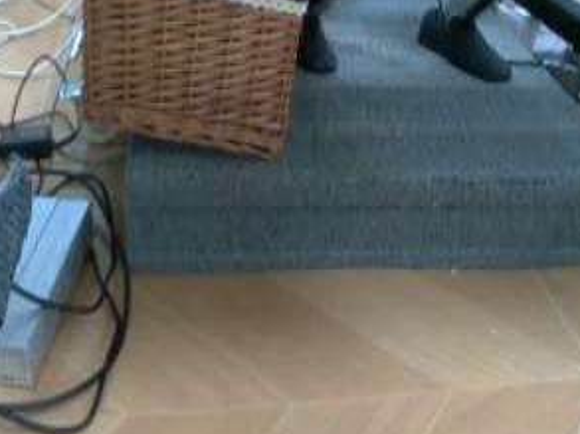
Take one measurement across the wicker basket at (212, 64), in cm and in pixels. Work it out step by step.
Actual span ≈ 28.5 cm
Opposite edges: (86, 41), (292, 80)
Span in the image = √((292 - 86)² + (80 - 41)²) = 210 px
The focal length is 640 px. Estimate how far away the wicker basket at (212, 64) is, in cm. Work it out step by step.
Distance from the camera = focal length · actual span / span in the image = 640 · 28.5 / 210 = 86.9 cm
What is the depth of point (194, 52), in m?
0.873
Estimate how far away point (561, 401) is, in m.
0.785
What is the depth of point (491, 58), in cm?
116.5
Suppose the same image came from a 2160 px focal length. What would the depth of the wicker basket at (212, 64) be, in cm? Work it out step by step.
Distance from the camera = focal length · actual span / span in the image = 2160 · 28.5 / 210 = 293.1 cm
